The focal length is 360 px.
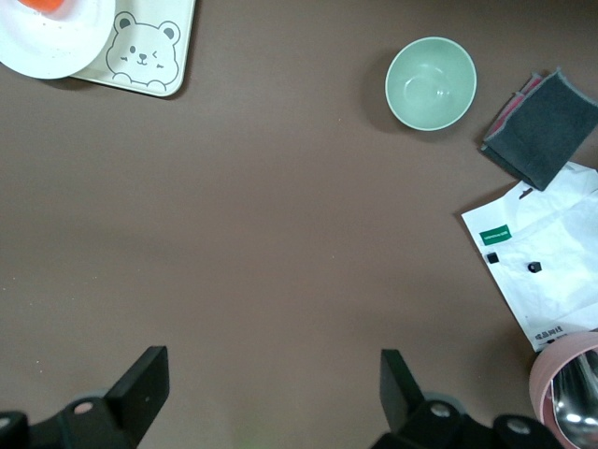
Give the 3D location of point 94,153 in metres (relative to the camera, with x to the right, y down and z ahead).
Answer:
(-0.336, -0.118, 0.584)

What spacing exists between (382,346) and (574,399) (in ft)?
0.949

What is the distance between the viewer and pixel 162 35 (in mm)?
545

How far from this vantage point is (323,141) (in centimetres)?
55.8

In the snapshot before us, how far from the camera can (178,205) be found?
1.938 feet

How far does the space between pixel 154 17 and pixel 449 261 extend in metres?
0.592

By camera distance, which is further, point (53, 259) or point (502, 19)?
point (53, 259)

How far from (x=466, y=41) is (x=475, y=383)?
1.783ft

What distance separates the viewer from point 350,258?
58.6 cm

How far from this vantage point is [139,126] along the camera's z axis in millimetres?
573

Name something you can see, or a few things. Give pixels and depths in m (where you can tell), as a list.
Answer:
- plate (36, 47): 0.559 m
- orange (42, 5)

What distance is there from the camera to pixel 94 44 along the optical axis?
0.553 metres

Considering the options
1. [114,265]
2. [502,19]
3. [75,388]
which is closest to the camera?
[502,19]

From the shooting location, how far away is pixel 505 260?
56.2cm

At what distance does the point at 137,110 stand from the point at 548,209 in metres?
0.653

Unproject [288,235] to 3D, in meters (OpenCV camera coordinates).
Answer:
(-0.021, 0.015, 0.587)

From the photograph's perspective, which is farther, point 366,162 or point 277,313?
point 277,313

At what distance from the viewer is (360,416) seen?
63.4 centimetres
